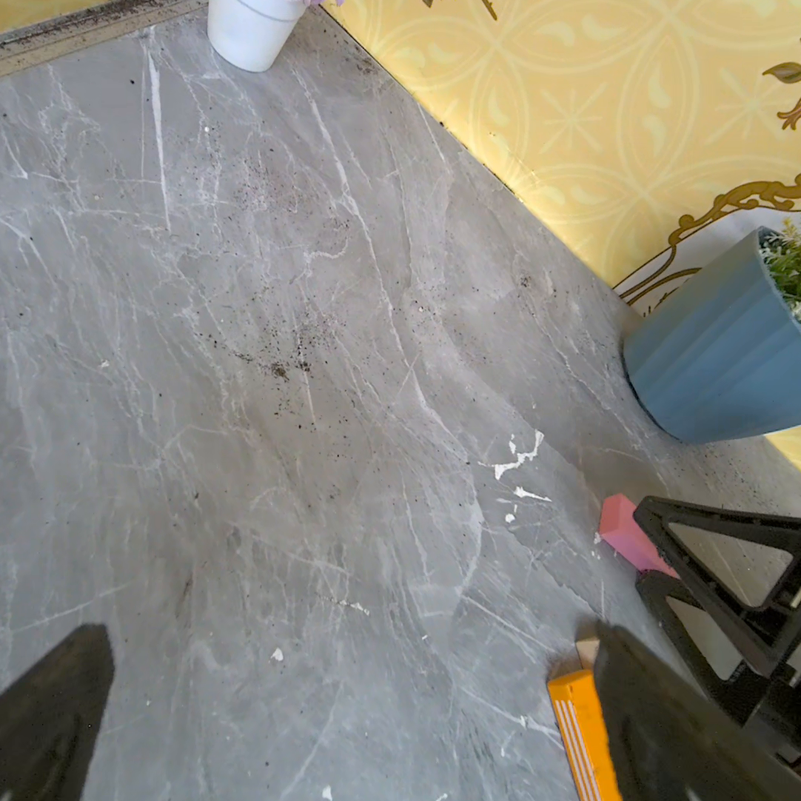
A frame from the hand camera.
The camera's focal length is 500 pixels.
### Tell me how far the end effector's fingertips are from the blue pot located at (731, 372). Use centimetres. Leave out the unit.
37.4

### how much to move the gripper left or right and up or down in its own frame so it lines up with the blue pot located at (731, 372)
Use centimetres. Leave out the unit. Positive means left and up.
[-27.2, -6.9]

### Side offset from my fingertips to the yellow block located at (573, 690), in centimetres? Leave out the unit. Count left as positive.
-11.7

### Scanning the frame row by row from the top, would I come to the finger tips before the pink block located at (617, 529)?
no

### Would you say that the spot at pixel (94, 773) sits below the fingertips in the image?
yes

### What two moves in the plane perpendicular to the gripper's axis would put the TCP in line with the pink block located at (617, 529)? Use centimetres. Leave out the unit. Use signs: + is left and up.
[-17.5, -13.9]

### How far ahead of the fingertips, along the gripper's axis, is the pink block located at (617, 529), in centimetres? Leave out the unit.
17.8

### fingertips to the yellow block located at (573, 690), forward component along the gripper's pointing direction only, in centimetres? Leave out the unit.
9.4

